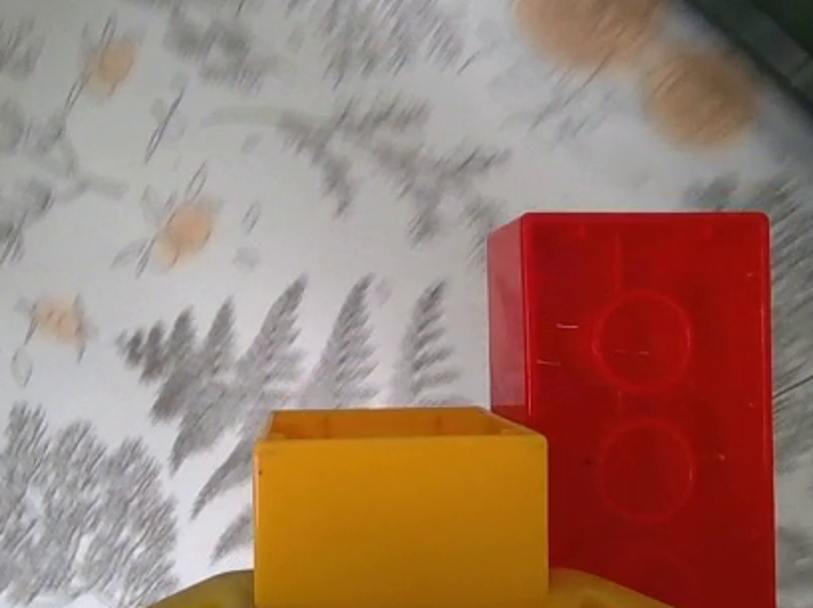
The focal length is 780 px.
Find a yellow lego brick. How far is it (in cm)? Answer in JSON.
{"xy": [402, 577], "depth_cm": 7.9}
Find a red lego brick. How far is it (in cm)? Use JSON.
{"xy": [631, 318], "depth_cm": 9.2}
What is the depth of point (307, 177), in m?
0.218
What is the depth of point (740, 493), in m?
0.093
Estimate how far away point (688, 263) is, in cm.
9.3
